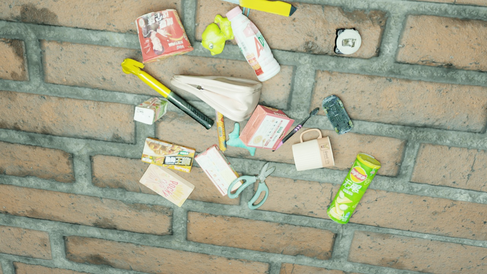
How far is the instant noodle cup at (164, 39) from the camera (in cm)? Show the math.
Edges: (142, 61), (193, 48)
Physical size across the view ≈ 13.6 cm
Size in the image = √((193 − 142)² + (61 − 48)²) = 53 px
Focal length ≈ 350 px
Depth = focal length × physical size / size in the image = 350 × 13.6 / 53 = 89.8 cm
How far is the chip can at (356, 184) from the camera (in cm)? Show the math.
Edges: (371, 156), (335, 221)
Physical size across the view ≈ 22.3 cm
Size in the image = √((371 − 335)² + (221 − 156)²) = 74 px
Depth = focal length × physical size / size in the image = 350 × 22.3 / 74 = 105.5 cm
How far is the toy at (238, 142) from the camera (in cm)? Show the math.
Edges: (228, 136), (256, 148)
Physical size across the view ≈ 8.9 cm
Size in the image = √((256 − 228)² + (148 − 136)²) = 30 px
Depth = focal length × physical size / size in the image = 350 × 8.9 / 30 = 103.8 cm
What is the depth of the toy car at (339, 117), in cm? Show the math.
Edges: (327, 96), (347, 132)
Physical size across the view ≈ 11.4 cm
Size in the image = √((347 − 327)² + (132 − 96)²) = 41 px
Depth = focal length × physical size / size in the image = 350 × 11.4 / 41 = 97.3 cm
